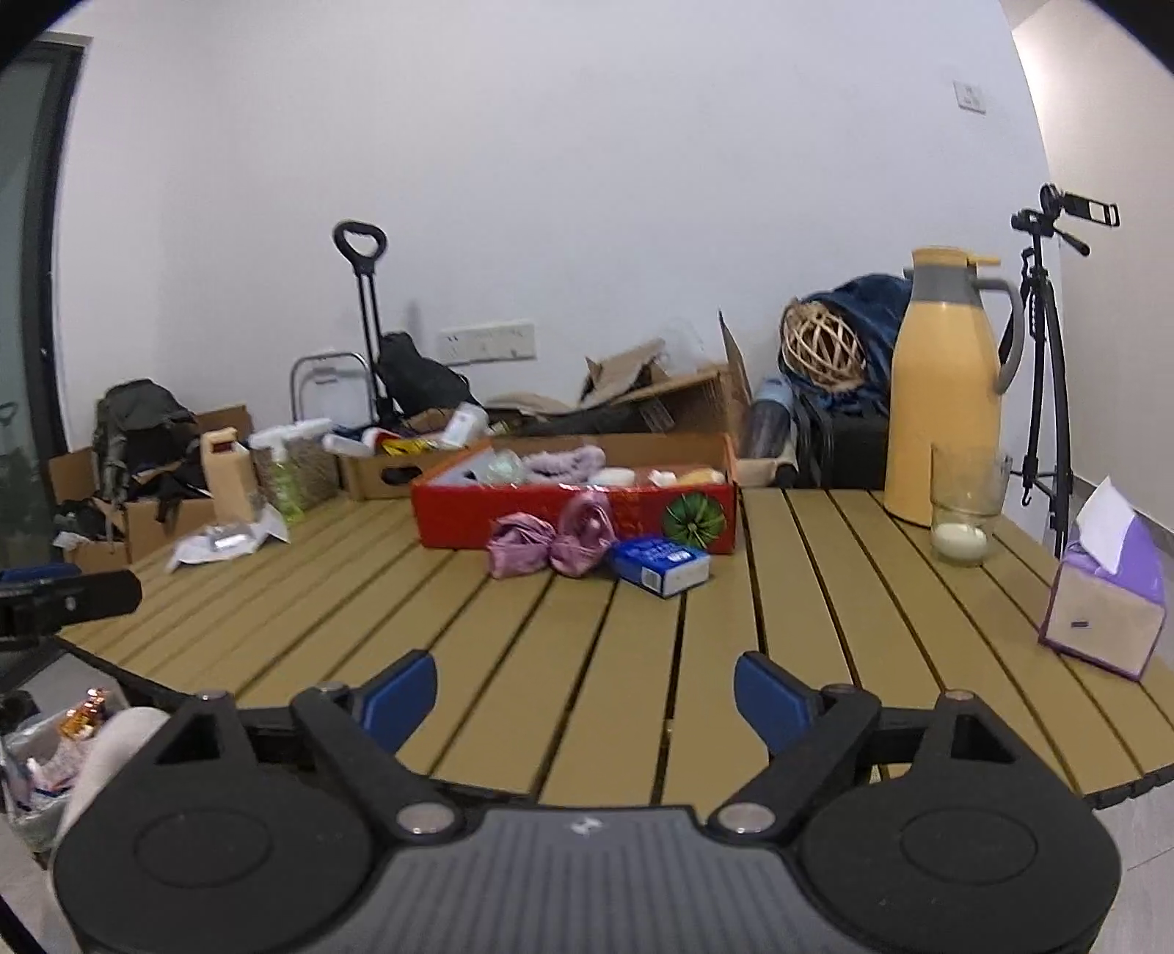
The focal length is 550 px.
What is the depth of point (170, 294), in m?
1.350
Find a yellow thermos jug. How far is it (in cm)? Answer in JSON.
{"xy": [947, 395], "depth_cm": 45.9}
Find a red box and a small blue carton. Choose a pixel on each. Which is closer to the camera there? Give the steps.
Red box: at (544, 513), depth ≈ 50.9 cm
Small blue carton: at (661, 564), depth ≈ 42.9 cm
Comparison: 42.9 < 50.9
Closer to the camera: small blue carton
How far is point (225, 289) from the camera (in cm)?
131.5
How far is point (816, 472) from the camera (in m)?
0.667
